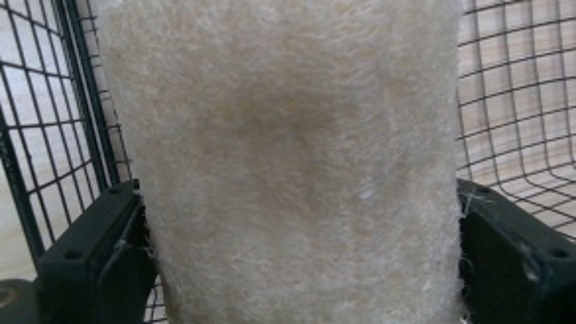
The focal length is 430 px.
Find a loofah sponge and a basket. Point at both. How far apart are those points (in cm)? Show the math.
Loofah sponge: at (280, 46), depth ~ 5.6 cm
Basket: at (565, 30), depth ~ 19.1 cm
Offset across the image ~ 14.6 cm
Depth offset = 19.1 - 5.6 = 13.5 cm
Distance = sqrt(offset across the image**2 + depth offset**2) = sqrt(14.6**2 + 13.5**2) = 19.9 cm
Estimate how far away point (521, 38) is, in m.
0.188
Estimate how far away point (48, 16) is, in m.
0.153
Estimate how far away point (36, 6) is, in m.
0.152
